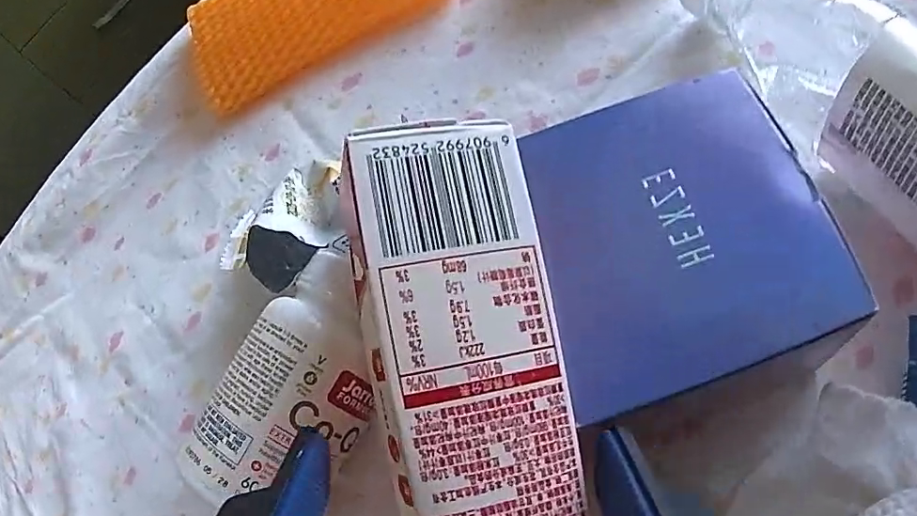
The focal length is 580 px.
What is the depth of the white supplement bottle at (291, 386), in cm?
16.9
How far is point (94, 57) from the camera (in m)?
1.117
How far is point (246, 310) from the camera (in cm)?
22.3
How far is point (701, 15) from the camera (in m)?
0.200
